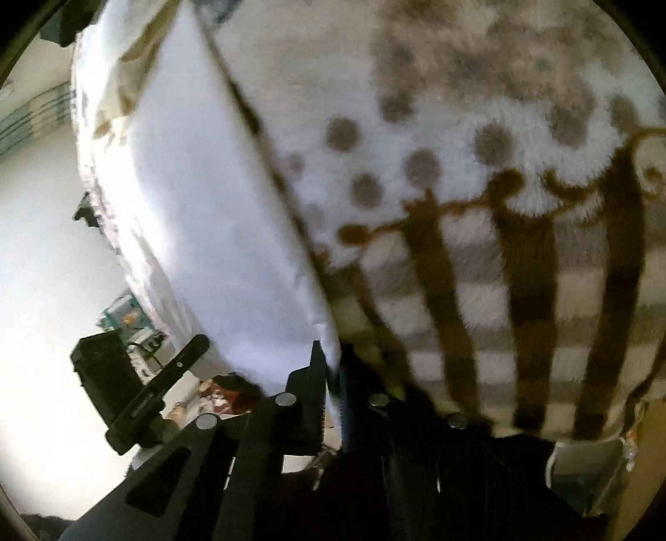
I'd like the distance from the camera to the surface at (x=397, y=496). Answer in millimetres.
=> The camera is 43 mm from the surface at (x=397, y=496).
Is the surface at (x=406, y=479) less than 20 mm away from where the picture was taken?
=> no
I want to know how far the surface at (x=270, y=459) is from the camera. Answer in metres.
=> 0.052 m, roughly.
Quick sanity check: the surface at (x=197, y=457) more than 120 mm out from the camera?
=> no
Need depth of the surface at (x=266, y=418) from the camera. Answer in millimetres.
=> Its depth is about 67 mm.
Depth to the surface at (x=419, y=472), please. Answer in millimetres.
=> 48 mm.
